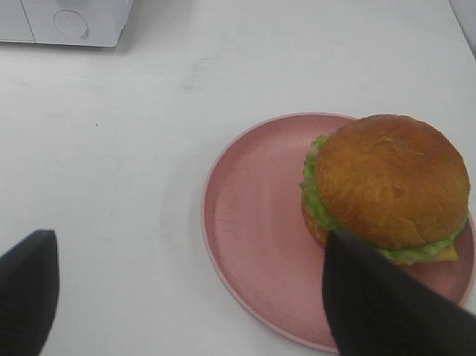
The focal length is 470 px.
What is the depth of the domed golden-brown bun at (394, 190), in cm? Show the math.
Actual size ≈ 9.4 cm
Edges: (381, 115), (404, 247)
Apparent size = √((404 - 381)² + (247 - 115)²) = 134 px
Depth = focal length × actual size / apparent size = 470 × 9.4 / 134 = 33.0 cm
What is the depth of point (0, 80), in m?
0.514
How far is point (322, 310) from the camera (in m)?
0.346
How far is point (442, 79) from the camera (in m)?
0.507
